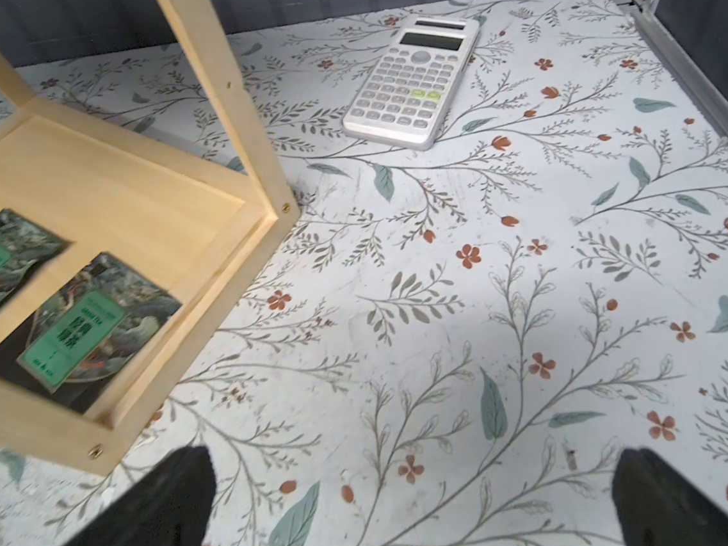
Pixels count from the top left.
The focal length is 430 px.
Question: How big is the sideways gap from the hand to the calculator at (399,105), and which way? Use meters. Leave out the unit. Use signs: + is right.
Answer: -0.018

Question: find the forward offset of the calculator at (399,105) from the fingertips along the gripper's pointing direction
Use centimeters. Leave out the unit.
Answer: 31.2

